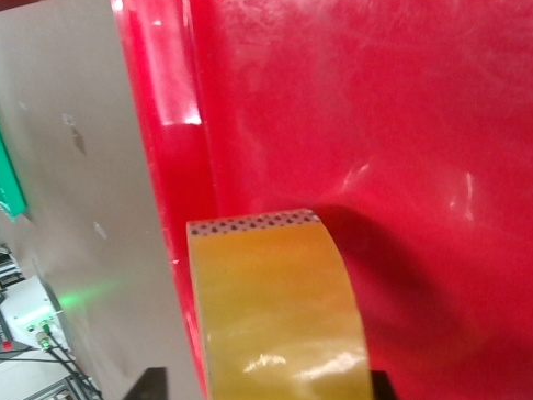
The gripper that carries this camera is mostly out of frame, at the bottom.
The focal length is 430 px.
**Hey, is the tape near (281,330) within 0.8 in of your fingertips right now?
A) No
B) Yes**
A)

